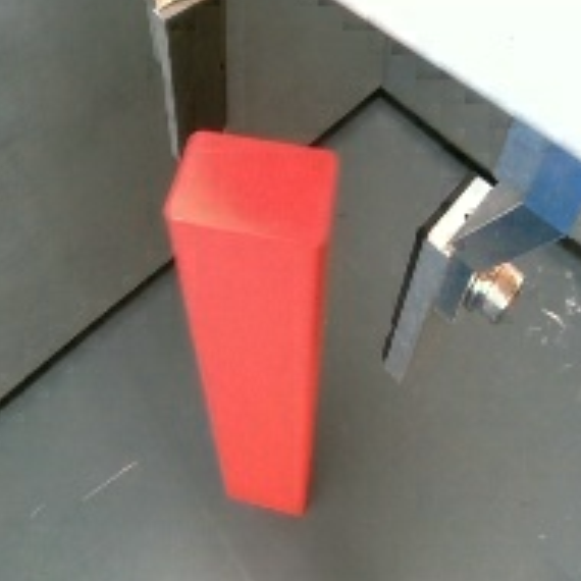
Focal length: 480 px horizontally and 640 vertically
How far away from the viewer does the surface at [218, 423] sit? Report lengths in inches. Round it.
7 inches

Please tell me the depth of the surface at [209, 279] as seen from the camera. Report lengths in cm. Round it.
13 centimetres

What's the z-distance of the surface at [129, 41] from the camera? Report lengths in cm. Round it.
28 centimetres

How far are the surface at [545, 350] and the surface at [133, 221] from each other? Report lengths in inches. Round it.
10 inches

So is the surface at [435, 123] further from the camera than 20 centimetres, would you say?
Yes

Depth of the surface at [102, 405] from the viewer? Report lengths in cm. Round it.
26 centimetres

